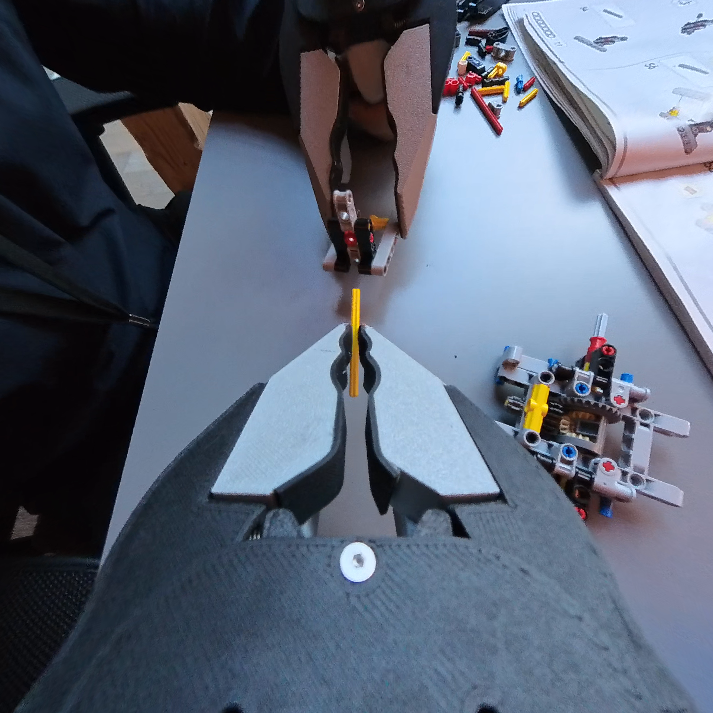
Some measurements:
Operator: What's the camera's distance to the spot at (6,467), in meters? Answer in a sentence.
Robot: From where the picture was taken, the spot at (6,467) is about 0.232 m away.
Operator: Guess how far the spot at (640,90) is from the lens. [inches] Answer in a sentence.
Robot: Measured from the camera, the spot at (640,90) is 9.0 in away.
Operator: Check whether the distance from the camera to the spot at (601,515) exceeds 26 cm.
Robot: No
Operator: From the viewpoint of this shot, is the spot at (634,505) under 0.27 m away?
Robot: Yes
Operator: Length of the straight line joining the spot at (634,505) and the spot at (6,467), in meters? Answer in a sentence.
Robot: The spot at (634,505) and the spot at (6,467) sit about 0.418 m from each other.
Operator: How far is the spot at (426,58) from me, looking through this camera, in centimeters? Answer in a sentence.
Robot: In this image, the depth of the spot at (426,58) is roughly 15.8 cm.
